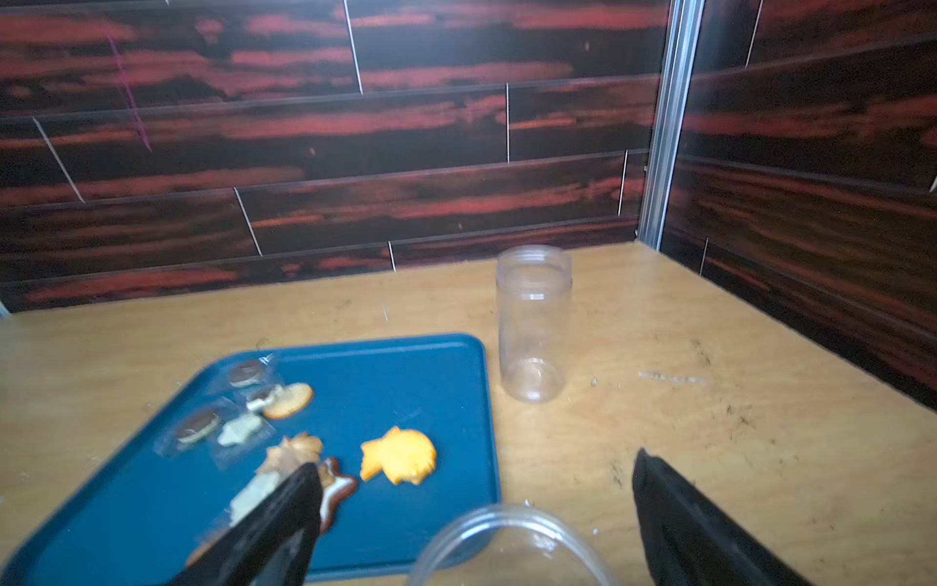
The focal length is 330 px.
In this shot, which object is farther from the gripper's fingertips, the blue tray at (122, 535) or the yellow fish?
the blue tray
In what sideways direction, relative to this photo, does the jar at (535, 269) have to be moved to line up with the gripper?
left
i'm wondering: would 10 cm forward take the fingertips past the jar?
no
